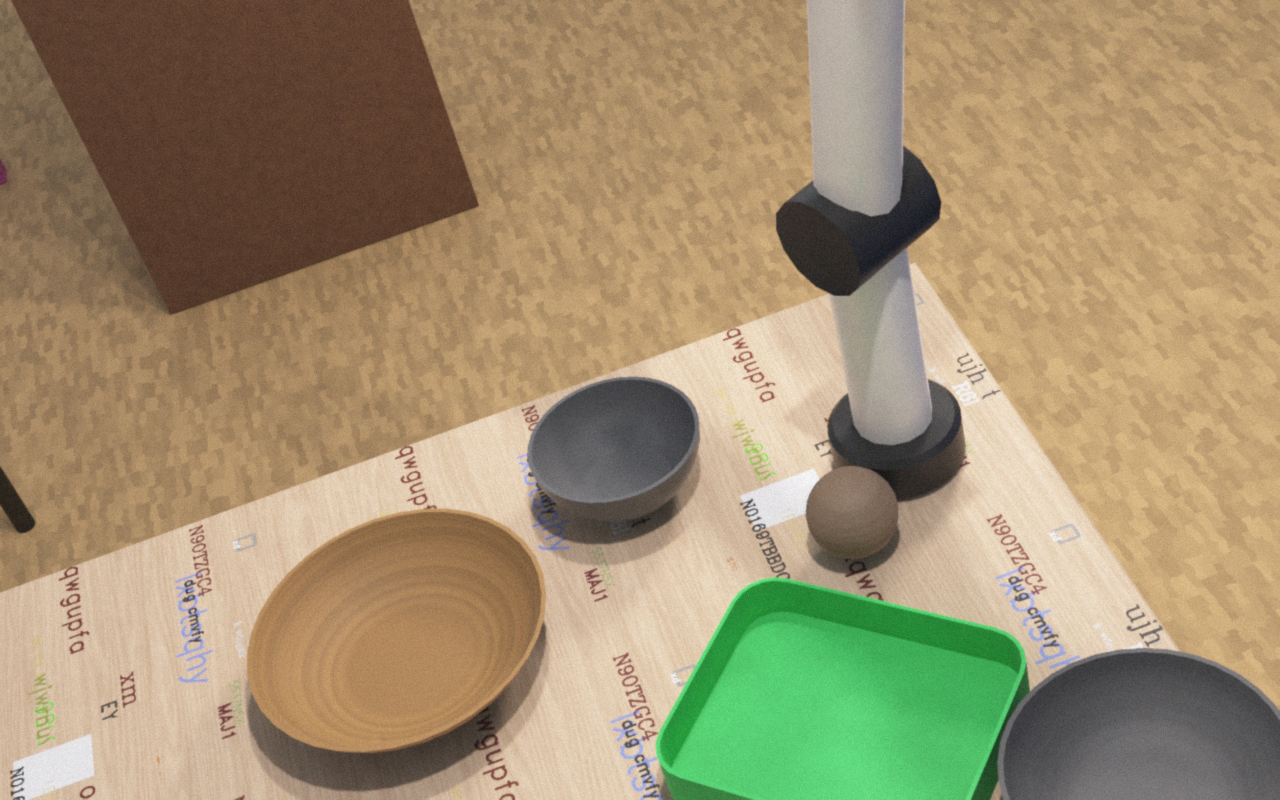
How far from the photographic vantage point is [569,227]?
2.847m

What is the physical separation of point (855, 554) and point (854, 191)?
23.3 centimetres

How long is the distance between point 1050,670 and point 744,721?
178 millimetres

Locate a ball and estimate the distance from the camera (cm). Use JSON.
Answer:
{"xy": [852, 512], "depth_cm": 113.6}

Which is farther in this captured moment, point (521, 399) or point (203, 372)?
point (203, 372)

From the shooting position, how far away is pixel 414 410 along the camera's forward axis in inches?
103.15

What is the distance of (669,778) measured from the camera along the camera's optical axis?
3.462 feet

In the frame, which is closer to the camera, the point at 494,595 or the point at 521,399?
the point at 494,595

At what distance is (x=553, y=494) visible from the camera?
1.207m

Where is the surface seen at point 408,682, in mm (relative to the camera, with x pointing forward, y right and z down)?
(1174, -143, 175)

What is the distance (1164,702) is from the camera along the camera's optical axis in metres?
1.034

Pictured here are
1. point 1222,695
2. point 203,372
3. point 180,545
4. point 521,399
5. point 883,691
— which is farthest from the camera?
point 203,372

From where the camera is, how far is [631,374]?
4.407ft

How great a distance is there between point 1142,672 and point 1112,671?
0.016 metres

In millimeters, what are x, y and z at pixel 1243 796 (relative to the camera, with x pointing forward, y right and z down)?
(989, 315, 207)

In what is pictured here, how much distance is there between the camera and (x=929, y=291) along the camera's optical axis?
1339mm

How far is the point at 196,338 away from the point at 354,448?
0.410 m

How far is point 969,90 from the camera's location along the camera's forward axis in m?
2.881
